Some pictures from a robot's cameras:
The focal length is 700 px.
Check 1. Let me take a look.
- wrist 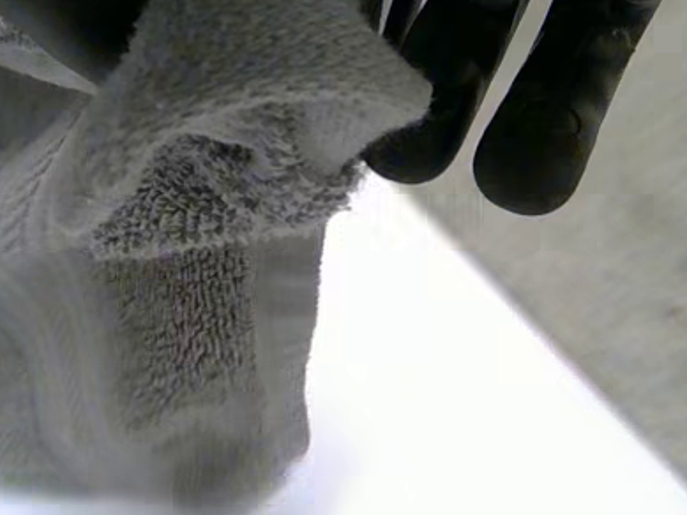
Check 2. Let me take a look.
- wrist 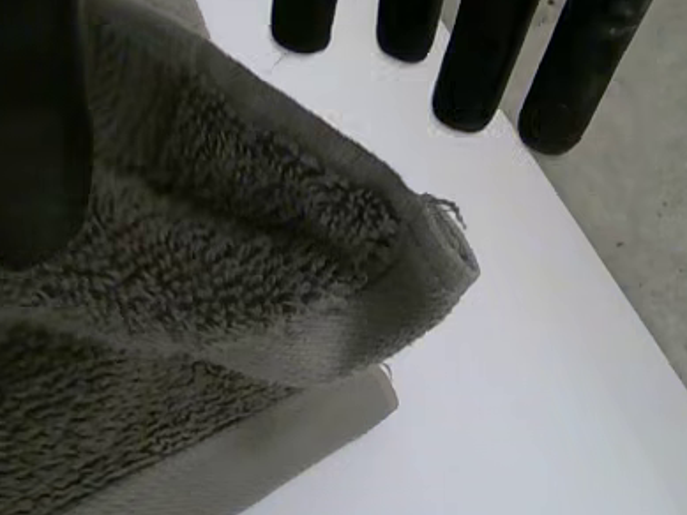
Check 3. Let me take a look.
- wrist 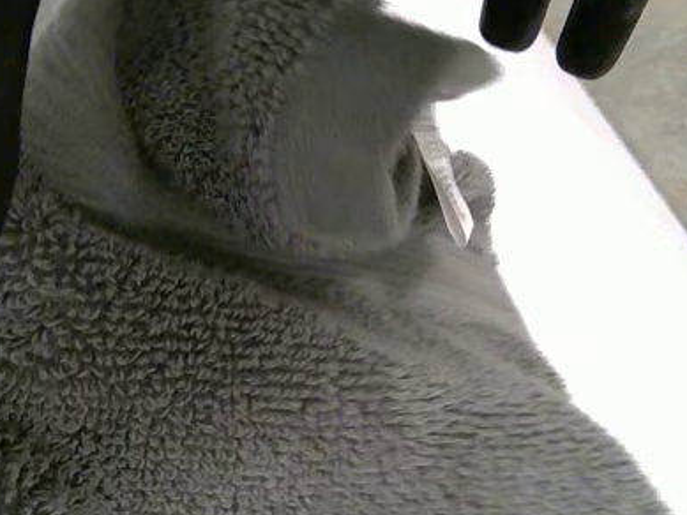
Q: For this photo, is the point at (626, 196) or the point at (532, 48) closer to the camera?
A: The point at (626, 196).
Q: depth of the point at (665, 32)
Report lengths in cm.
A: It's roughly 66.6 centimeters from the lens.
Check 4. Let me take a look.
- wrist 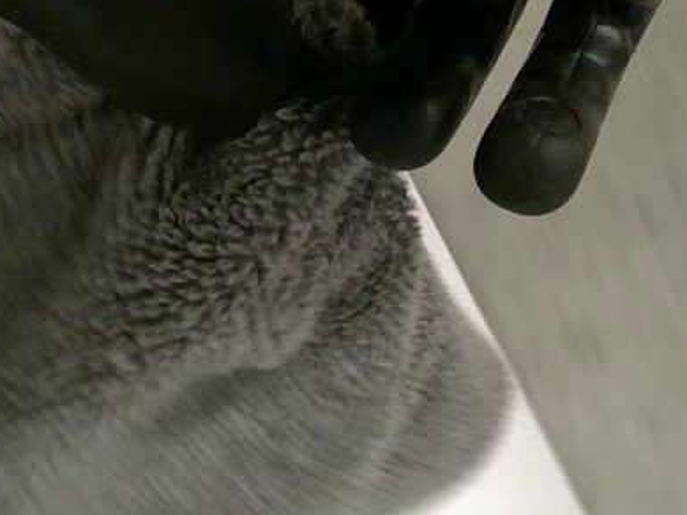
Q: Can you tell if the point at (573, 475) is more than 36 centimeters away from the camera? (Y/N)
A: Y
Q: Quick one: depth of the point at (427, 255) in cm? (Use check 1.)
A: I'd estimate 68.0 centimeters.
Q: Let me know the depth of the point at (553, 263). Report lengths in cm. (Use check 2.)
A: Maybe 47.1 centimeters.
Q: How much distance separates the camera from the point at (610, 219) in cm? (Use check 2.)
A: It's roughly 55.0 centimeters from the lens.
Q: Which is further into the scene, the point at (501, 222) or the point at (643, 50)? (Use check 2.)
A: The farther one is the point at (643, 50).
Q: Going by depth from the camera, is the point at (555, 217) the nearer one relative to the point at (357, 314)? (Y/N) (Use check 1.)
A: N
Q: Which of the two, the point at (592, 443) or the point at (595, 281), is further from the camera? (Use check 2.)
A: The point at (595, 281) sits farther back.
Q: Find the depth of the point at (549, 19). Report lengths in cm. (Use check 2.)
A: About 53.2 centimeters.
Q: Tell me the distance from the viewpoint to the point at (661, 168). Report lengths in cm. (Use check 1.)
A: It's roughly 60.8 centimeters from the lens.
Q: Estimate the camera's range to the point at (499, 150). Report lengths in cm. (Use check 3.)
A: Looks like 44.5 centimeters.
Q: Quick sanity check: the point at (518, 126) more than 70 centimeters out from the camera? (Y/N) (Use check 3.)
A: N
